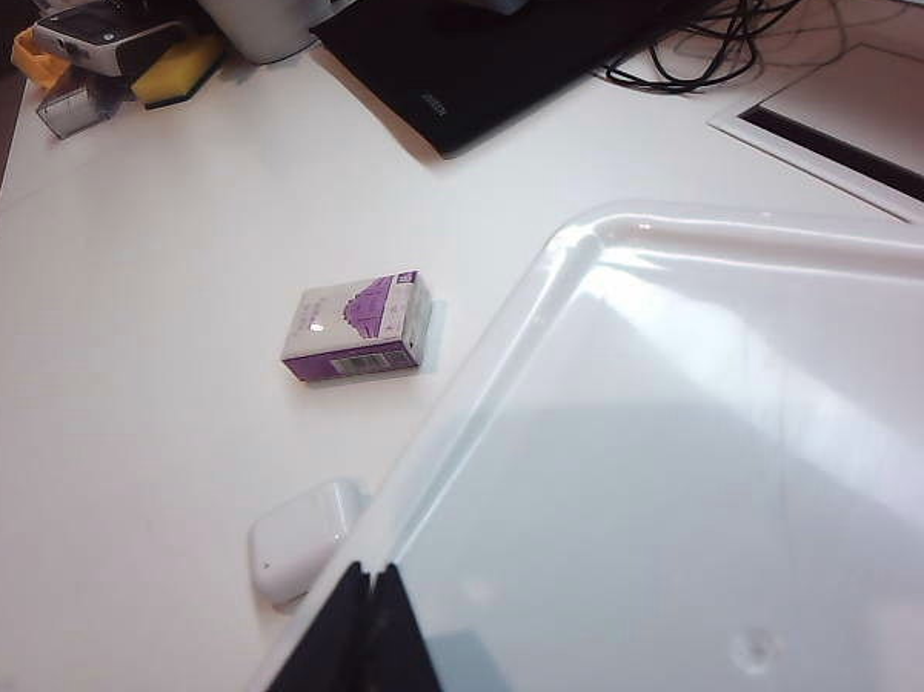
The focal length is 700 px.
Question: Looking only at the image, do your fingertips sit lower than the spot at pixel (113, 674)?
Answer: No.

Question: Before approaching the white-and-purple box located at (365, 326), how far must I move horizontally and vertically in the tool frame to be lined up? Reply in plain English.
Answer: To line the gripper up with the white-and-purple box located at (365, 326) in its own frame, it should move 3.7 centimetres to the left and 11.8 centimetres down.

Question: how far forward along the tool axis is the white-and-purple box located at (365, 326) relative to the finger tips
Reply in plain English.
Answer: Only counting the approach direction, the white-and-purple box is forward of the fingertip plane by 25.6 centimetres.

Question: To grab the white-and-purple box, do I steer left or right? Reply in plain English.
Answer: Horizontally, the white-and-purple box is offset from the gripper to the left.

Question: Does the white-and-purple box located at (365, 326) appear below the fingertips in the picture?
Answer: No.

